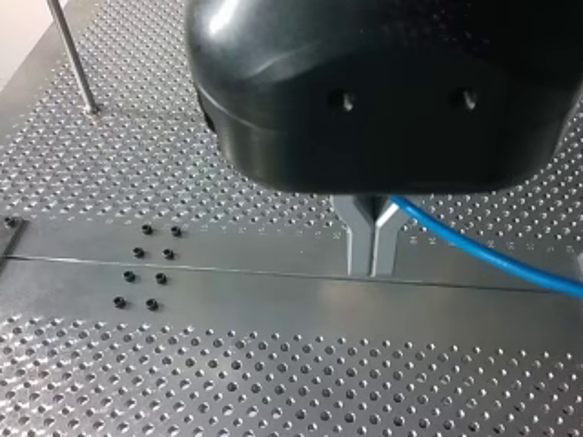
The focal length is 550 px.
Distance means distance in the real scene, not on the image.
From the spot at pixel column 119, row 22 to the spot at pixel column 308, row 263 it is 54.3 centimetres.
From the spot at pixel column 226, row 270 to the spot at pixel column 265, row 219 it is 7.5 centimetres.
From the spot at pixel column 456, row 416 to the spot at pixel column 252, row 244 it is 25.6 centimetres.
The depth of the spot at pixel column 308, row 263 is 55.3 centimetres.
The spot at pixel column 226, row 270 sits 55.0 centimetres from the camera.
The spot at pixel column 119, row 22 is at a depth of 87.2 centimetres.
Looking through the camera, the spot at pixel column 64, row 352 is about 49.6 centimetres away.
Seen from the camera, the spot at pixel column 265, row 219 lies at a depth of 59.4 centimetres.
